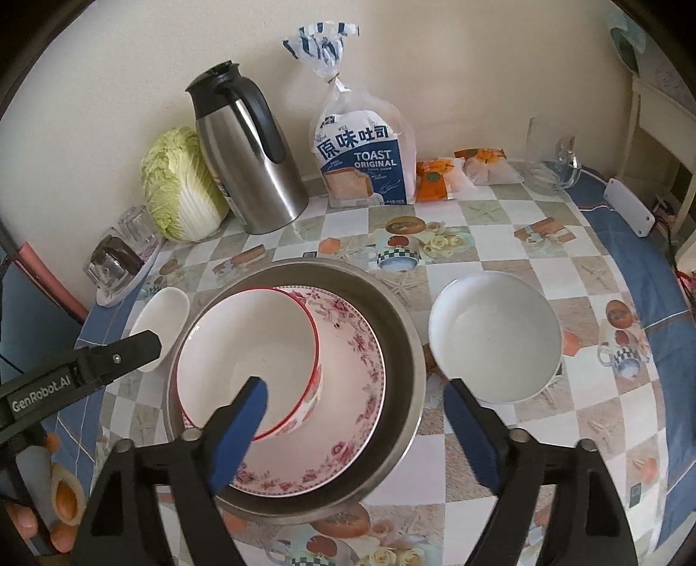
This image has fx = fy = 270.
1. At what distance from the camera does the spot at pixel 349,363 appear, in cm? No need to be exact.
About 22 cm from the camera.
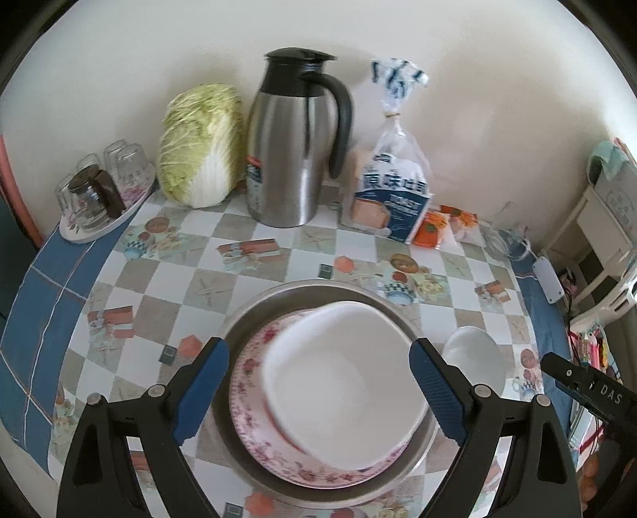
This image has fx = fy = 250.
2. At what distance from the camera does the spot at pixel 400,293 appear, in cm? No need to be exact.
About 35 cm from the camera.
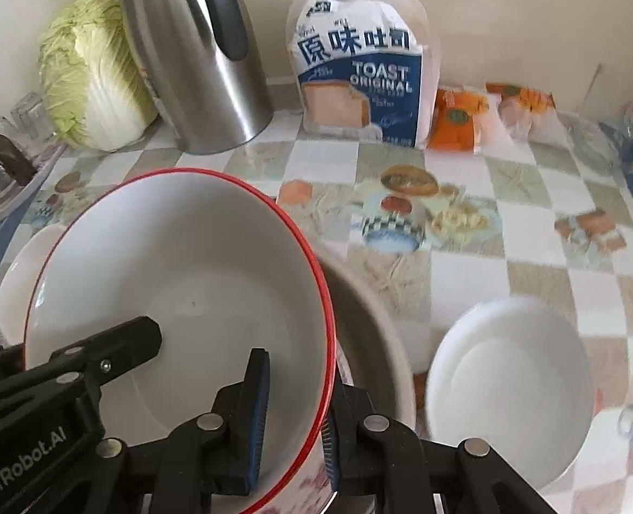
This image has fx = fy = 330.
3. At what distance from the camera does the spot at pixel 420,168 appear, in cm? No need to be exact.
About 30 cm from the camera.
